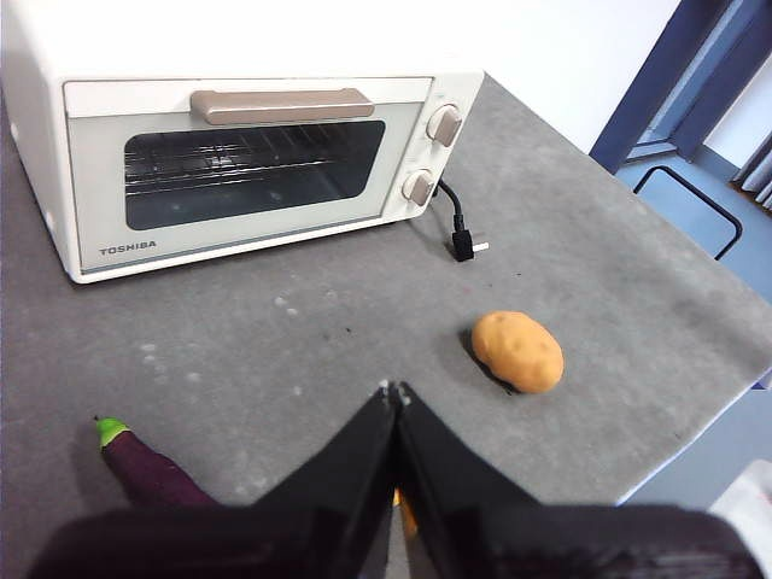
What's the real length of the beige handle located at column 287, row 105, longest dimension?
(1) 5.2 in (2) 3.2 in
1
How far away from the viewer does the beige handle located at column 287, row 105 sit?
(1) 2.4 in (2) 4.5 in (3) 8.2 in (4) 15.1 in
4
